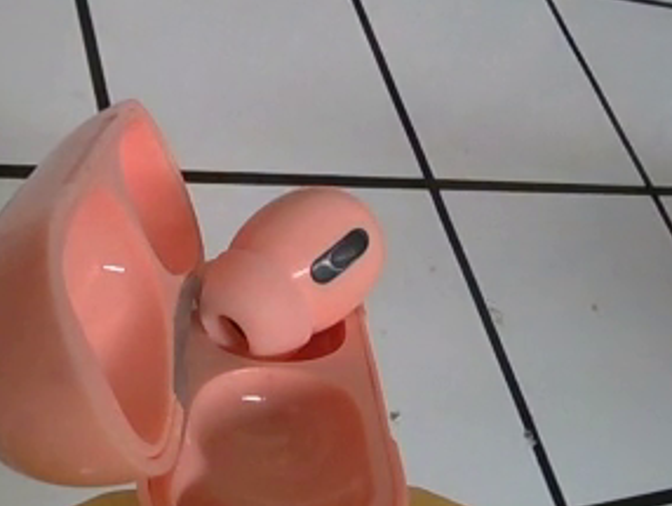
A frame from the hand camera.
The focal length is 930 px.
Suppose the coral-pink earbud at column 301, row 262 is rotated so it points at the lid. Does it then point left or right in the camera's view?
left

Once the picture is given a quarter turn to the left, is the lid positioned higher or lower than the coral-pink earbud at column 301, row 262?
lower

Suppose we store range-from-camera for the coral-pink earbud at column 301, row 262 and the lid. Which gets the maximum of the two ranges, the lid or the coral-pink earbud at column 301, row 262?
the coral-pink earbud

